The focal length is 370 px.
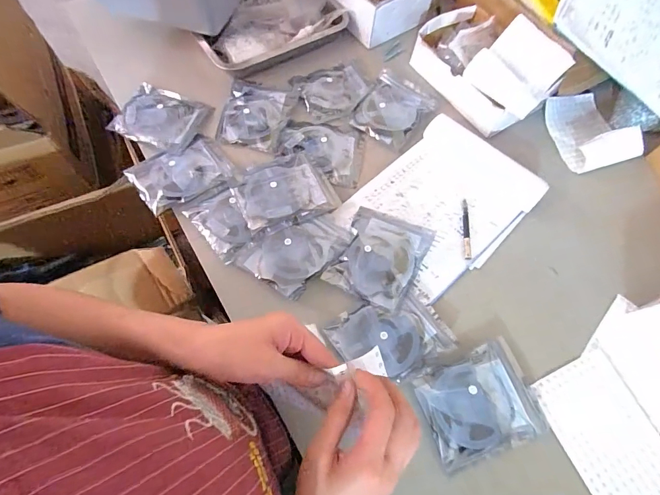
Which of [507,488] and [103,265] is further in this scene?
[103,265]

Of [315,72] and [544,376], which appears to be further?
[315,72]

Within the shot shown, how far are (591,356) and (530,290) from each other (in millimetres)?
117

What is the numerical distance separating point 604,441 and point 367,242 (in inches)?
16.05

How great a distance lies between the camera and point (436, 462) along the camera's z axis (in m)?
0.46

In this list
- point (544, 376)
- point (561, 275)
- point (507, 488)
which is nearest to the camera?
point (507, 488)

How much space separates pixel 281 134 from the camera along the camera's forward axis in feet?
2.16

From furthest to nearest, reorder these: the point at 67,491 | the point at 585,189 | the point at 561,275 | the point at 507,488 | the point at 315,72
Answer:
the point at 315,72, the point at 585,189, the point at 561,275, the point at 507,488, the point at 67,491

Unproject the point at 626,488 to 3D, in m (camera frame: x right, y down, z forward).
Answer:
(0.372, 0.303, 0.465)

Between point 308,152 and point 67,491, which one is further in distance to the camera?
point 308,152

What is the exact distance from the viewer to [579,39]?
566mm

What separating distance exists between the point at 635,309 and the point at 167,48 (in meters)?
0.94

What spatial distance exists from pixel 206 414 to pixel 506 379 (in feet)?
1.31

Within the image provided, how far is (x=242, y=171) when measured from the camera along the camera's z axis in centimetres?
62.1

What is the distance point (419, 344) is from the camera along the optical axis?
0.51 m

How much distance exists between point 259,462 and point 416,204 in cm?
44.8

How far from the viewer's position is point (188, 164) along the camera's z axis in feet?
2.05

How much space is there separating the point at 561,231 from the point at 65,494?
2.243 ft

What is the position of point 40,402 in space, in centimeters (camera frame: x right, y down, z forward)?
(-16.0, 8.5, 20.4)

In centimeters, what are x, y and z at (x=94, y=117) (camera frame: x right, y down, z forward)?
(-68.7, -37.9, 107.8)

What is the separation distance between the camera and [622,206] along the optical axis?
629 mm

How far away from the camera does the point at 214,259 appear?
55.9 centimetres

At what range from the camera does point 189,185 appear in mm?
606
